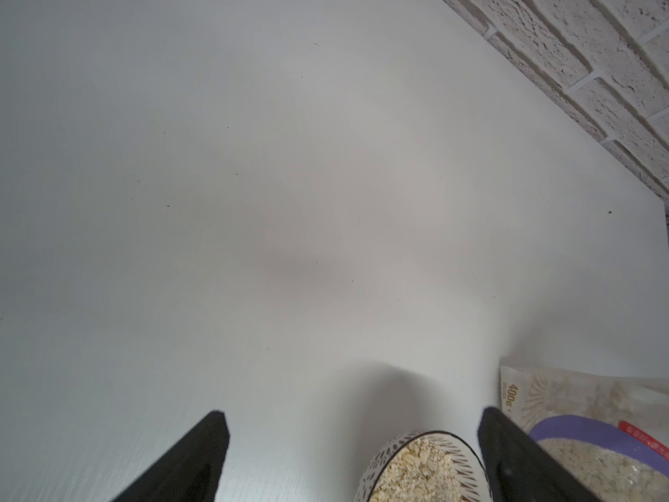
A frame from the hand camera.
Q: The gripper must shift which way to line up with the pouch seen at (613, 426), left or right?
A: right
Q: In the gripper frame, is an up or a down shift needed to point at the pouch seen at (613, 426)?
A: down
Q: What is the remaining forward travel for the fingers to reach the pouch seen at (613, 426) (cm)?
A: 7.6cm
